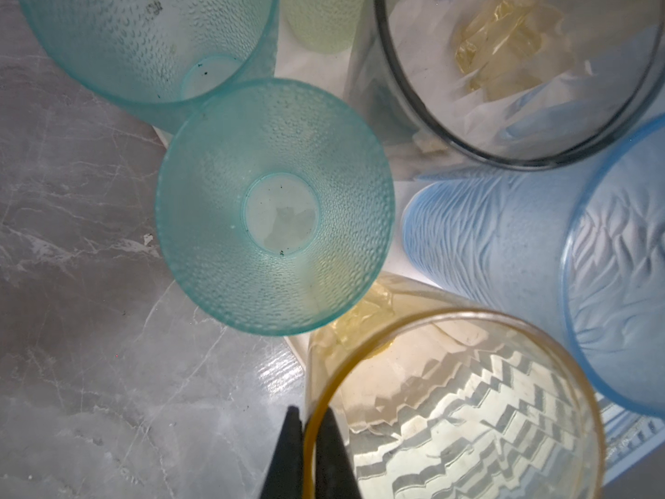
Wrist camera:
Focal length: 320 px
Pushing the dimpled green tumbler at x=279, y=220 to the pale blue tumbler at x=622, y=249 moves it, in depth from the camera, closer
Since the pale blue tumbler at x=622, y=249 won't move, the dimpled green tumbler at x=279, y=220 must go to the right in the image to meet it.
